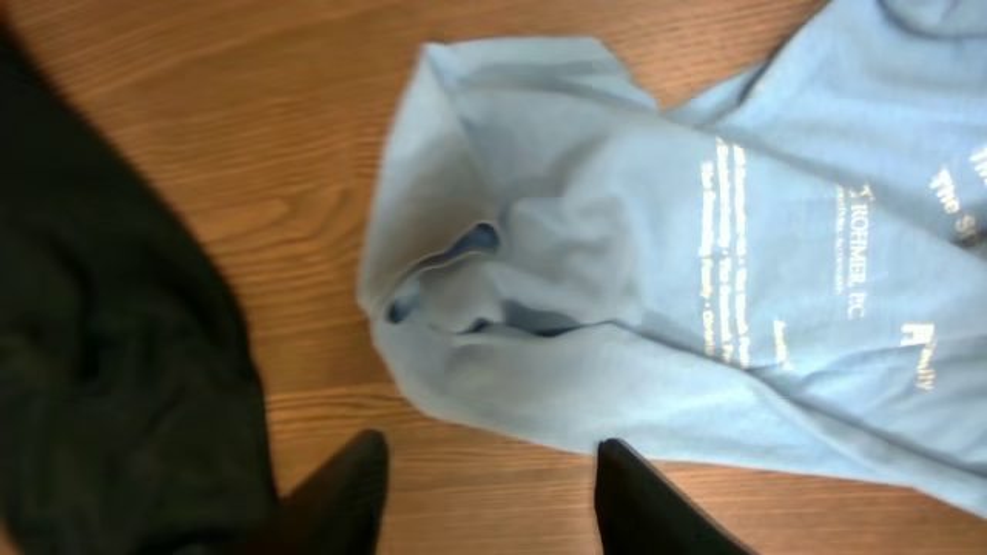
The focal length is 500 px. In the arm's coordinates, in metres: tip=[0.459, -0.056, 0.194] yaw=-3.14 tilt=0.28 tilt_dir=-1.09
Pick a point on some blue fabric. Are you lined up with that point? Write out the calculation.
Blue fabric: at (714, 307)
Going straight down, the gripper lands at: (535, 282)
Offset right in the image ≈ 0.096 m
Offset up in the image ≈ -0.017 m
Image right, in the arm's axes = (cos(yaw), sin(yaw)) = (cos(-3.14), sin(-3.14)) = (-1.000, -0.002)
Image up, in the arm's axes = (-sin(yaw), cos(yaw)) = (0.002, -1.000)
Move = offset right · image right + offset up · image up = 0.096 · (-1.000, -0.002) + (-0.017) · (0.002, -1.000) = (-0.096, 0.017) m
Goal = tip + move = (0.459, -0.056) + (-0.096, 0.017) = (0.363, -0.039) m
Distance to move = √((-0.096)² + 0.017²) = 0.097 m
Lined up (within 0.02 m)? 0.097 ≥ 0.02, so no
